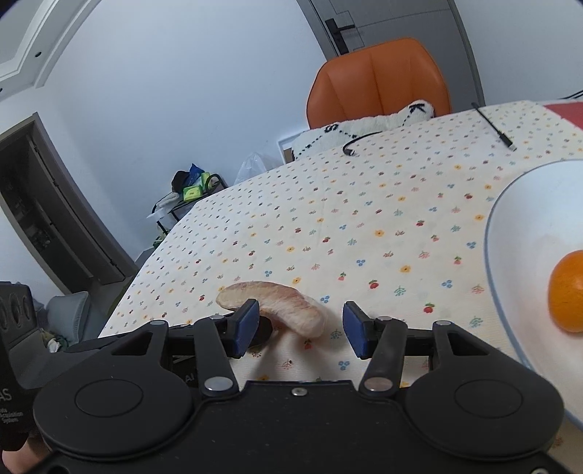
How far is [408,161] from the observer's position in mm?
312

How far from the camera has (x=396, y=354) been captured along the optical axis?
7.0cm

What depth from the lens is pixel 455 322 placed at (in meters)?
0.14

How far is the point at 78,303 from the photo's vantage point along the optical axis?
1.10m

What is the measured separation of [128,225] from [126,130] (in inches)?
39.83

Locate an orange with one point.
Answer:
(567, 291)

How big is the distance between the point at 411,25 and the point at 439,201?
5.109 ft

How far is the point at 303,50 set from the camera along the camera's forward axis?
4.300 feet

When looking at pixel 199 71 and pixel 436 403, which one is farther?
pixel 199 71

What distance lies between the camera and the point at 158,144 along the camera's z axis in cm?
178.9

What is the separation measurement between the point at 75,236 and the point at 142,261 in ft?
3.00

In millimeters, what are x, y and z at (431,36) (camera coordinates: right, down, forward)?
(761, -1180, 1103)

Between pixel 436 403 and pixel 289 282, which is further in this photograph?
pixel 289 282

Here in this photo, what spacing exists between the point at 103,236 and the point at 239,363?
2815 mm

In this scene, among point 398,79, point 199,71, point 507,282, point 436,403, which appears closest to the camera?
point 436,403

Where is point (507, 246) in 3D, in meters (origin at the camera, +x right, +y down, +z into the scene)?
(0.119, 0.003, 0.123)

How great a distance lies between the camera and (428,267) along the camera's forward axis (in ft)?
0.58

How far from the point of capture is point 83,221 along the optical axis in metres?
2.14
